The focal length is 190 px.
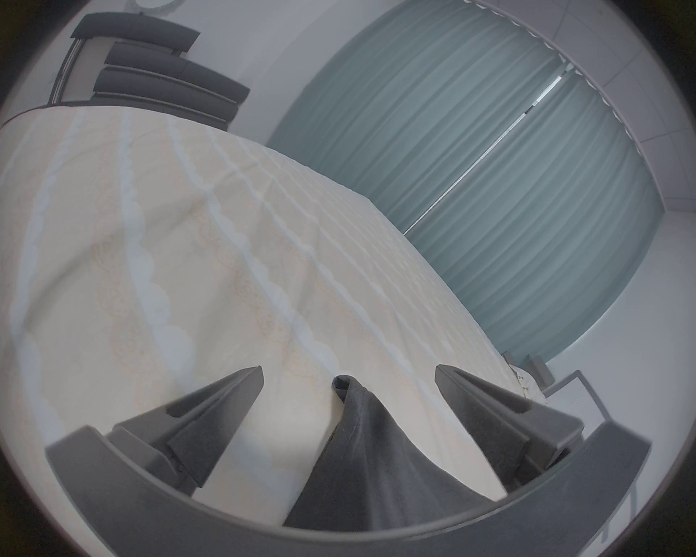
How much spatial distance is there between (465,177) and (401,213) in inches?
20.89

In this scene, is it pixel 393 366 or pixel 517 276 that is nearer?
pixel 393 366

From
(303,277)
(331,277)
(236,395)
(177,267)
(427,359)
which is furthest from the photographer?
(427,359)

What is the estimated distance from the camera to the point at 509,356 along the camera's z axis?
116.6 centimetres

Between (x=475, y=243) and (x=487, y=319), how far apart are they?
1.953 feet

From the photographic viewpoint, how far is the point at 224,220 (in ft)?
0.466

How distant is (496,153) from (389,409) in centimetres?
160.6

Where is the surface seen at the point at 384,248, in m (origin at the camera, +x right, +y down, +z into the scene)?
(0.092, -0.076, 0.466)

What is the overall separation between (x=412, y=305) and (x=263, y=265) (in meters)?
0.264

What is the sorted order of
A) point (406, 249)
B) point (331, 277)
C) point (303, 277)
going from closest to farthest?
point (303, 277), point (331, 277), point (406, 249)

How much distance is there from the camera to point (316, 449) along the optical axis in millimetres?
77

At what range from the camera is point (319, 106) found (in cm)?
133.0

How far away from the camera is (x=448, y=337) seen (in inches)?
13.97

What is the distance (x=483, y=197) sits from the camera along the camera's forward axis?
3.476 ft

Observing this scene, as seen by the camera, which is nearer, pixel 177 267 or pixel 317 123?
pixel 177 267

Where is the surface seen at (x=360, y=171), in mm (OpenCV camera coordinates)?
(104, -834, 1349)

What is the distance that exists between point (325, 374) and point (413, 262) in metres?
0.588

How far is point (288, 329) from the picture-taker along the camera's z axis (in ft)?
0.394

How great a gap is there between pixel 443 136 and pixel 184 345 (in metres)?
1.621

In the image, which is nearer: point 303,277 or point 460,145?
point 303,277

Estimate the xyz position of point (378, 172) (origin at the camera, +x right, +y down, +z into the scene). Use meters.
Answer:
(0.232, -0.798, 1.303)

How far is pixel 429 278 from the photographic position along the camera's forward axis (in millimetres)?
678

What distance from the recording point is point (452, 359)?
0.286 m
